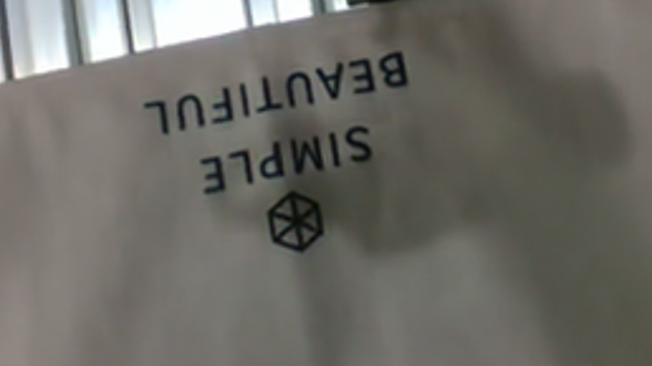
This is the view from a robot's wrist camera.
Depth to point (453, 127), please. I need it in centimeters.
35.6 cm
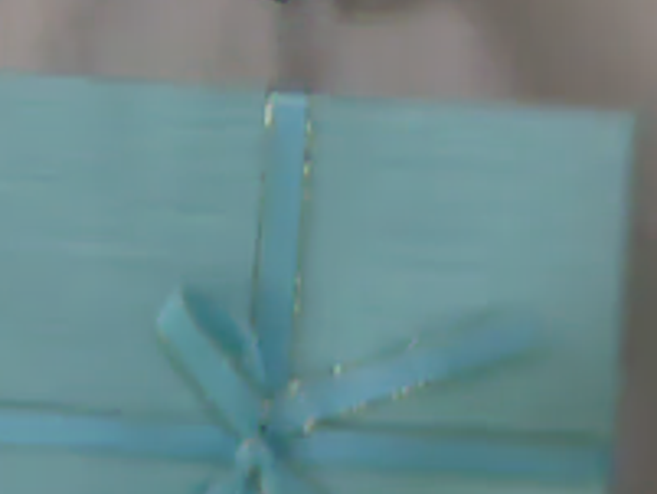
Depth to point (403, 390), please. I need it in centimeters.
31.9 cm
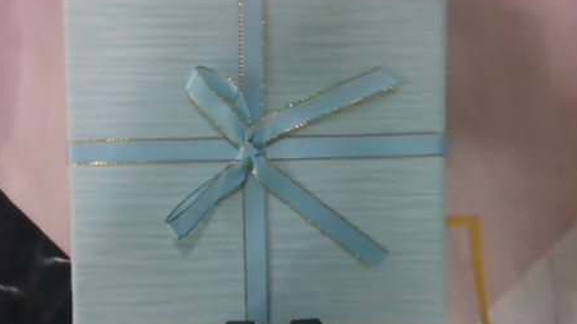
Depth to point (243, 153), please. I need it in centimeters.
19.3 cm
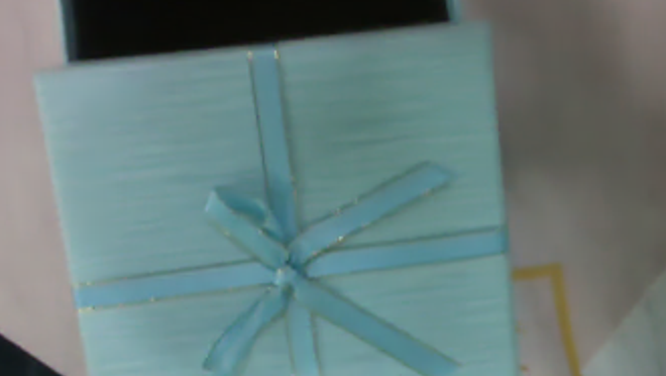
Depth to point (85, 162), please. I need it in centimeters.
30.7 cm
